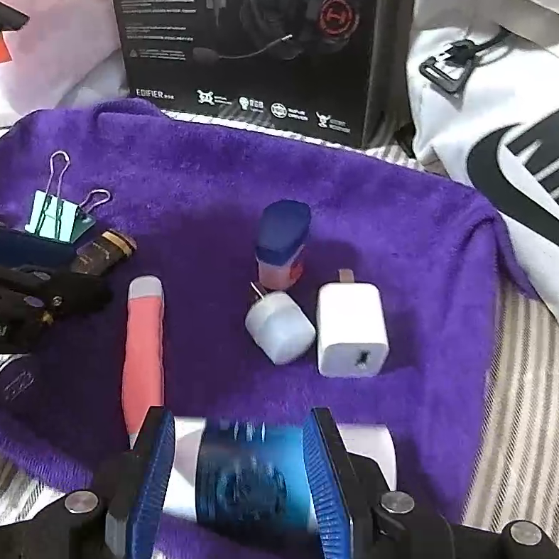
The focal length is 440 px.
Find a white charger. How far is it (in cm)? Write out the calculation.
Pixel: (349, 310)
Opposite edges: (317, 323), (385, 323)
Apparent span = 385 - 317 = 68 px
True span ≈ 2.7 cm
Distance from the camera = focal length · true span / apparent span = 440 · 2.7 / 68 = 17.5 cm
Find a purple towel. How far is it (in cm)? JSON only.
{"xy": [192, 189], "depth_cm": 25.9}
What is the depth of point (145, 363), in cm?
17.4
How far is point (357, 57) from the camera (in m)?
0.241
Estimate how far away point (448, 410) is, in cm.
13.7
